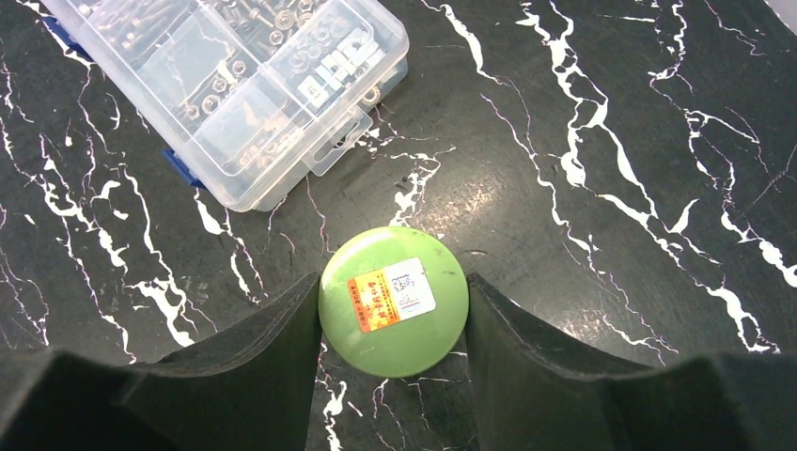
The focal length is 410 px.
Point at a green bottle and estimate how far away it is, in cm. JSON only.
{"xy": [376, 268], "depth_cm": 13.4}
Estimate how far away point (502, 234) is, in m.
0.237
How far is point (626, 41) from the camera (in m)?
0.238
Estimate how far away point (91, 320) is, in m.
0.265
